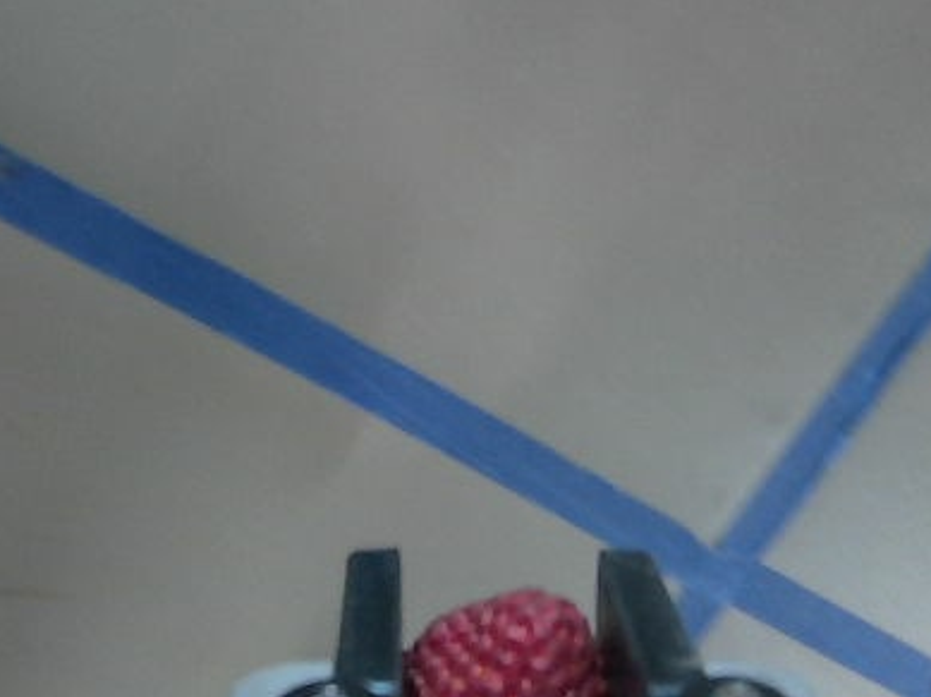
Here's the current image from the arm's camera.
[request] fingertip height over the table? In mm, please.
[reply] 35 millimetres
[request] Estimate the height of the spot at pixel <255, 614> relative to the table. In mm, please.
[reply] 0 millimetres
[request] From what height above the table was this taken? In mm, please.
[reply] 168 millimetres
